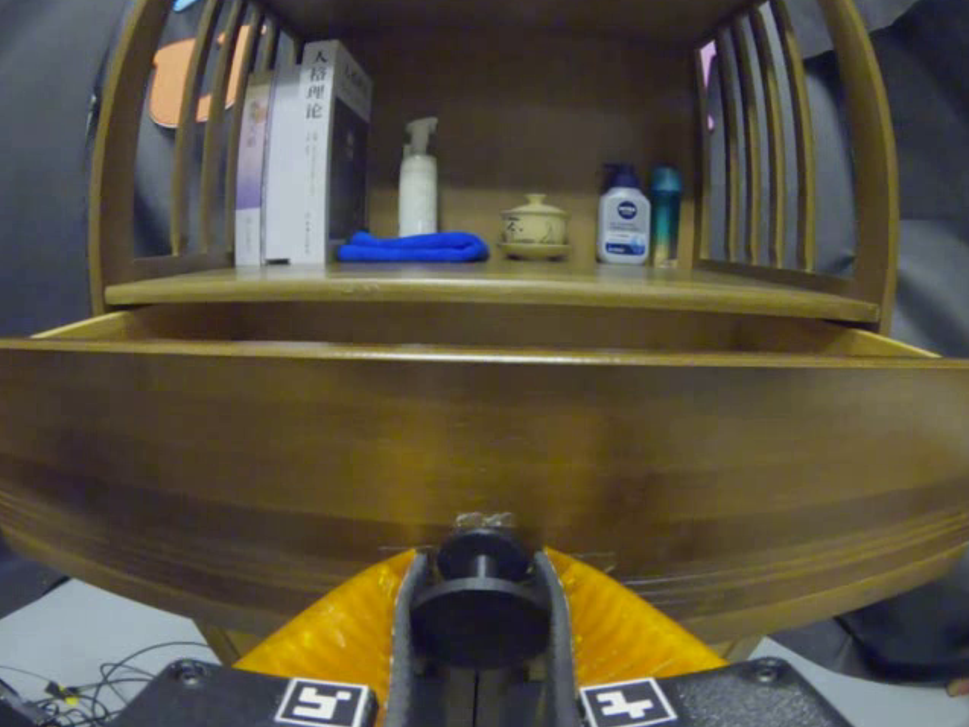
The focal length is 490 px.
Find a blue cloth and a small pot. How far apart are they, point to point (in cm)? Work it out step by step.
Blue cloth: at (437, 245), depth ≈ 45.4 cm
Small pot: at (531, 222), depth ≈ 51.2 cm
Difference across the image ≈ 10.6 cm
Depth difference = 51.2 − 45.4 = 5.8 cm
Total distance = √(difference across the image² + depth difference²) = √(10.6² + 5.8²) = 12.1 cm
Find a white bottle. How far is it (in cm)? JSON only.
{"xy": [417, 166], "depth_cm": 52.6}
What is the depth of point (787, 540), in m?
0.155
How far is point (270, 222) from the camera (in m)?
0.430
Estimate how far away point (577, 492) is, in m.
0.145
